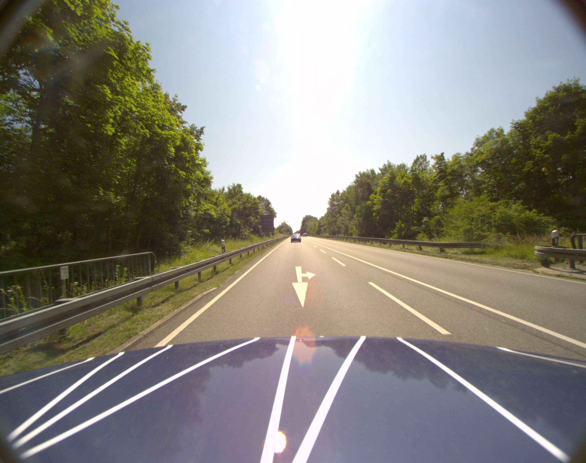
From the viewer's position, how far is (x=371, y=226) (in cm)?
3147

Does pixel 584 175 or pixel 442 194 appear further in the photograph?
pixel 442 194

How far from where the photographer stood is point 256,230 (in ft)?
135

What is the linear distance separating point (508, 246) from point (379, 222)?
16.3m

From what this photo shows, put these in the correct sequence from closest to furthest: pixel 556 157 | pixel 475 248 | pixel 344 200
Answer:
pixel 475 248 < pixel 556 157 < pixel 344 200

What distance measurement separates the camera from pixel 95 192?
6.50 meters

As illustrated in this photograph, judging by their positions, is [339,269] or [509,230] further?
[509,230]

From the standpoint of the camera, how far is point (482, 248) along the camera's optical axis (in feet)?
35.3

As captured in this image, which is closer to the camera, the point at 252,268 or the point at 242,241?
the point at 252,268

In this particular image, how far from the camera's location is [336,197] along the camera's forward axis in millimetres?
57629

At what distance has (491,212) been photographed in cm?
1365

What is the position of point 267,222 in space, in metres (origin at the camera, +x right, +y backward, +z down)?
(-5.35, -40.66, -2.24)

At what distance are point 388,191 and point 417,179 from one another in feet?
12.2

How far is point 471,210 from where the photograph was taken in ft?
49.8

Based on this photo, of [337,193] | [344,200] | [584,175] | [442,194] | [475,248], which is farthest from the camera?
[337,193]

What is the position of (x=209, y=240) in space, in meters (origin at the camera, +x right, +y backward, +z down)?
(-8.19, -19.90, 0.67)

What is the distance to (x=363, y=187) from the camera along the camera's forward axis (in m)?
35.0

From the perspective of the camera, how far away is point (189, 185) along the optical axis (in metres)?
13.6

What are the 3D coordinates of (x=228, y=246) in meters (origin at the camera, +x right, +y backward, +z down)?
(-5.93, -18.71, 1.16)

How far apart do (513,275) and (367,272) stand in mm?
4737

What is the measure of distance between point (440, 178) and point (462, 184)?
203 centimetres

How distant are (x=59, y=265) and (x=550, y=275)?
15.9 m

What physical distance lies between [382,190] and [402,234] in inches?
303
